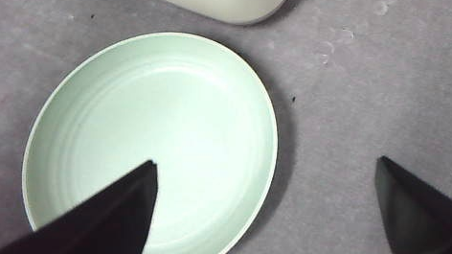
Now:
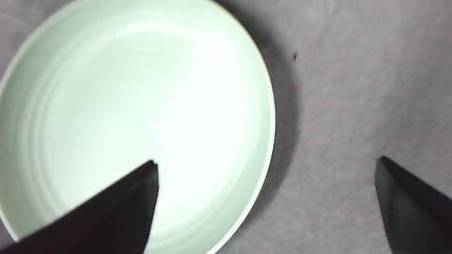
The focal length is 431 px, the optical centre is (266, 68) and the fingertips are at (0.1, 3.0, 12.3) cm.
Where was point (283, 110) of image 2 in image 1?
[283, 142]
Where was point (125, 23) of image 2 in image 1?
[153, 64]
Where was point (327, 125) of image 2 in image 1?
[318, 156]
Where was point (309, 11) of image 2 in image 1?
[307, 63]
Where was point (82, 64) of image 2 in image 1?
[113, 97]
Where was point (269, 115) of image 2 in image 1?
[273, 142]
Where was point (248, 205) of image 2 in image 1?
[248, 221]
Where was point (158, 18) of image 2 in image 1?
[181, 62]
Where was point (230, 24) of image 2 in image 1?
[243, 67]
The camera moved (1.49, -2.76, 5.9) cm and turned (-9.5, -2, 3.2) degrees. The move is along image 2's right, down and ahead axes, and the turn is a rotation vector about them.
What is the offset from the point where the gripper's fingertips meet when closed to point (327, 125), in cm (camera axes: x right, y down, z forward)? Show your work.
Same point in image 1: (318, 156)
Lens distortion: small
Without the rotation = (318, 156) rotated by (9.5, 2, -3.2) degrees = (335, 80)
Parallax in y = 80 - 125 = -45 px
Pixels from centre = 80 - 68 = 12 px
Depth = (focal length * move down - pixels from centre * move ahead) / parallax = (431 * (-2.76) - 12 * 5.9) / (-45) = (-1189.56 - 70.8) / (-45) = -1260.36 / (-45) = 28.0 cm
Right of the camera = (x - centre x) * depth / focal length = (327 - 266) * 28.0 / 431 = 4.0 cm
Down from the camera = (y - centre y) * depth / focal length = (125 - 68) * 28.0 / 431 = 3.7 cm
From the fingertips = (right, down, depth) - fingertips = (4.0, 3.7, 28.0) - (0.1, 3.0, 12.3) = (3.9, 0.7, 15.7) cm
Between the fingers? no
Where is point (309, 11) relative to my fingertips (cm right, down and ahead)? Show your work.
Same point in image 1: (307, 63)
Lens distortion: small
Without the rotation = (307, 63) rotated by (9.5, 2, -3.2) degrees = (321, -12)
Parallax in y = -12 - 11 = -23 px
Pixels from centre = -12 - 68 = -80 px
Depth = (focal length * move down - pixels from centre * move ahead) / parallax = (431 * (-2.76) - (-80) * 5.9) / (-23) = (-1189.56 - (-472)) / (-23) = -717.56 / (-23) = 31.2 cm
Right of the camera = (x - centre x) * depth / focal length = (309 - 266) * 31.2 / 431 = 3.1 cm
Down from the camera = (y - centre y) * depth / focal length = (11 - 68) * 31.2 / 431 = -4.1 cm
From the fingertips = (right, down, depth) - fingertips = (3.1, -4.1, 31.2) - (0.1, 3.0, 12.3) = (3.0, -7.1, 18.9) cm
Between the fingers? no
